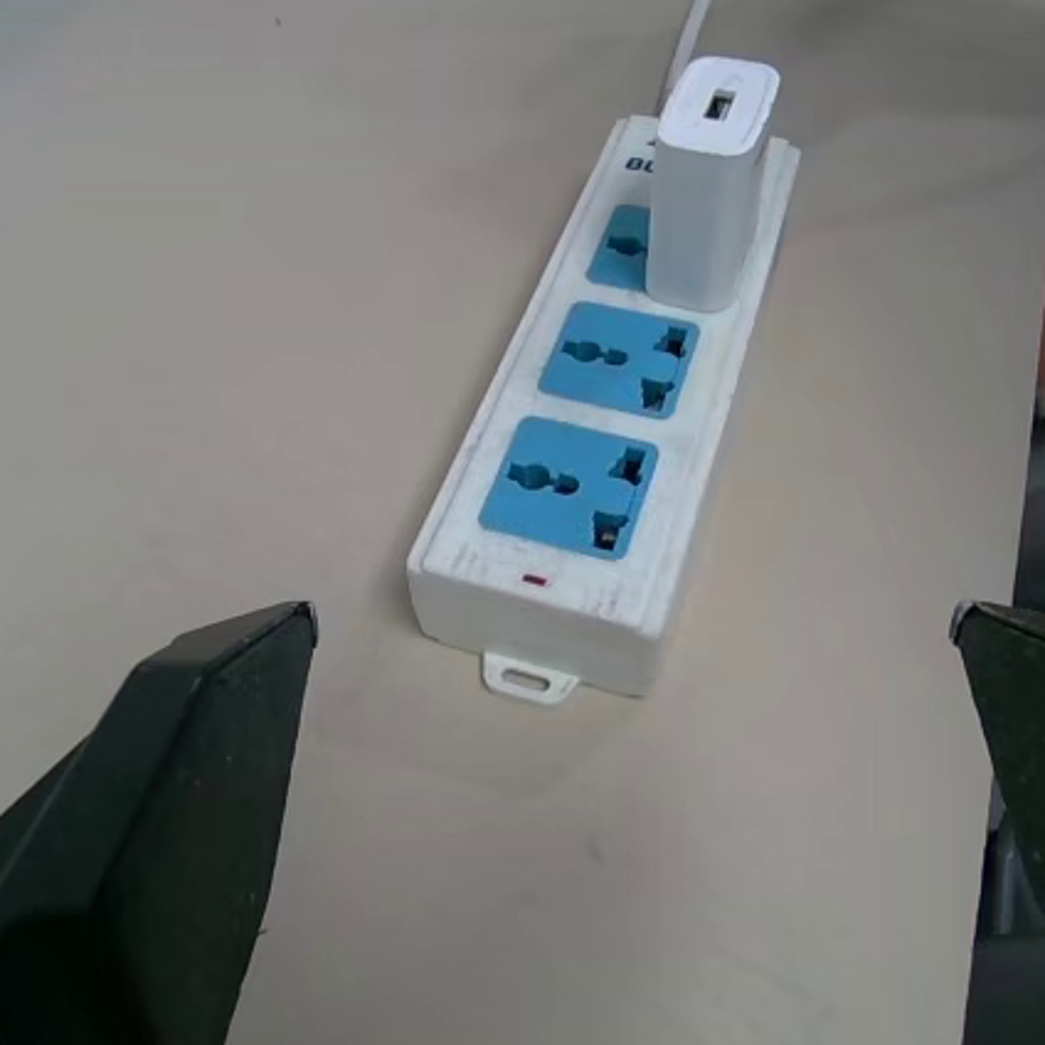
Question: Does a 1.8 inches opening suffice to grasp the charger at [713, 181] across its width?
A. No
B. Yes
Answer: B.

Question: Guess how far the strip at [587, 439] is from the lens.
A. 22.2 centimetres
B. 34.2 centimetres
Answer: A.

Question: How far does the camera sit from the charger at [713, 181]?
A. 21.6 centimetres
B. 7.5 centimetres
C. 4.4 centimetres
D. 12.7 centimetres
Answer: A.

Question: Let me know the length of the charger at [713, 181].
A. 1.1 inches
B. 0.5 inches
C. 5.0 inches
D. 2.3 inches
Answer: D.

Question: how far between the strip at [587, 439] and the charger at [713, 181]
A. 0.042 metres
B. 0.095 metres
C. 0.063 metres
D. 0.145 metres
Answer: C.

